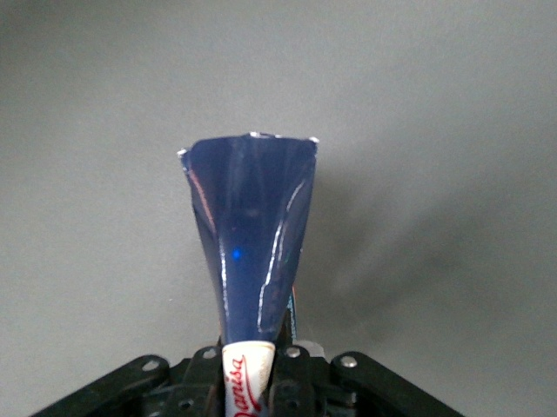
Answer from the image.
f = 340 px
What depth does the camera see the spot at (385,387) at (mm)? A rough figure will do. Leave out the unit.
95
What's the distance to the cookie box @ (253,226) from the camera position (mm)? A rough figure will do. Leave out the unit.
118
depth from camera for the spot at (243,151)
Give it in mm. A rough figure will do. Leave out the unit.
121
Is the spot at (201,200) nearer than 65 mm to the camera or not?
No
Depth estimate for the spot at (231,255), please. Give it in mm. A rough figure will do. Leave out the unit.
116
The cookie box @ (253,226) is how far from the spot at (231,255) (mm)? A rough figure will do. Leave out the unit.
13
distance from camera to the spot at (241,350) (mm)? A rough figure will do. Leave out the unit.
107
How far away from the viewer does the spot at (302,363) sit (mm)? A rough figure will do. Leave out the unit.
107
